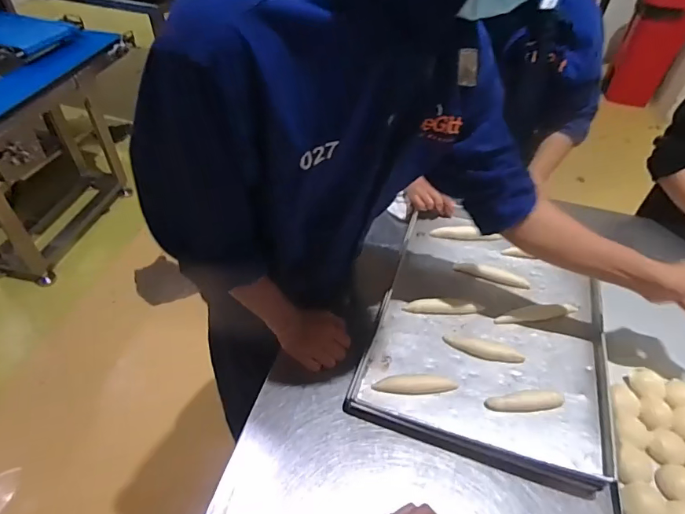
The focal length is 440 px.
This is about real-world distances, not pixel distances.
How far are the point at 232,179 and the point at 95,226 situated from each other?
190.1cm

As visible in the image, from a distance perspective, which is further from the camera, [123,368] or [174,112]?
[123,368]

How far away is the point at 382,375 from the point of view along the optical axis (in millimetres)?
745

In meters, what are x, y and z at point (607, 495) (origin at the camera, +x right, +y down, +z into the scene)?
(0.372, 0.334, 0.617)

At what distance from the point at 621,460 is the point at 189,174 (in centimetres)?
71.1

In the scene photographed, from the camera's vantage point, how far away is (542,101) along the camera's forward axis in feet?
3.366

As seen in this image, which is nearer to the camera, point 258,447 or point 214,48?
point 214,48

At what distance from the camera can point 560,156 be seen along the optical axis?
1.101 meters

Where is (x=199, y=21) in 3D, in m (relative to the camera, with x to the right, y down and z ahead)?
(-0.116, -0.192, 0.359)

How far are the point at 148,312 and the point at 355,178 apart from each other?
1792mm

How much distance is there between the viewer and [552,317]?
31.72 inches

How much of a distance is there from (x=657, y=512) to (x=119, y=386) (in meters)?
1.933

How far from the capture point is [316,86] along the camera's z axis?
0.430 metres

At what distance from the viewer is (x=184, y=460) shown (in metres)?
1.519

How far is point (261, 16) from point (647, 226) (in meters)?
1.096

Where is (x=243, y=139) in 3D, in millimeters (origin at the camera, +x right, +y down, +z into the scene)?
(-97, -115, 431)

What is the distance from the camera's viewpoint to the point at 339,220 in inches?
23.36

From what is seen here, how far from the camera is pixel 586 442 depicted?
2.150ft

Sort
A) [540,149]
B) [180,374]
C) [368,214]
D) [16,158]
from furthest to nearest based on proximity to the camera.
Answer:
1. [180,374]
2. [16,158]
3. [540,149]
4. [368,214]

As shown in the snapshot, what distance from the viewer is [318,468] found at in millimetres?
634

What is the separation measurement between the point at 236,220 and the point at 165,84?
0.601 feet

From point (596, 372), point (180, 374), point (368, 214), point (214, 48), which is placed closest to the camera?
point (214, 48)

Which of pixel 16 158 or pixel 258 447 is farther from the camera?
pixel 16 158
